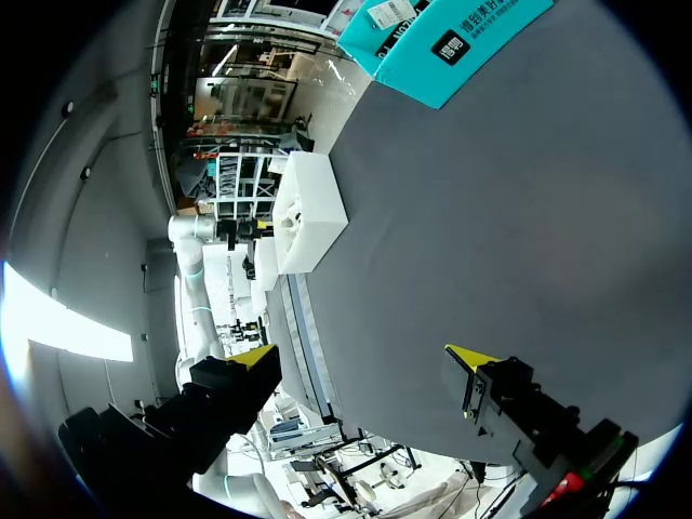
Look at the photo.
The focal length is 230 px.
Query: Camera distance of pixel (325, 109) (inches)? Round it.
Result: Approximately 102 in
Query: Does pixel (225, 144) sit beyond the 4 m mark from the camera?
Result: No
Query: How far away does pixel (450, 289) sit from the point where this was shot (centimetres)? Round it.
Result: Approximately 38 cm
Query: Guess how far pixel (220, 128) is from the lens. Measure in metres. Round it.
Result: Approximately 2.40 m
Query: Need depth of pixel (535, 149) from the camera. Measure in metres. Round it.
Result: Approximately 0.22 m
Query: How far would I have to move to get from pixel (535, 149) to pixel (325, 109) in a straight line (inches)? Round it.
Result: Approximately 125 in
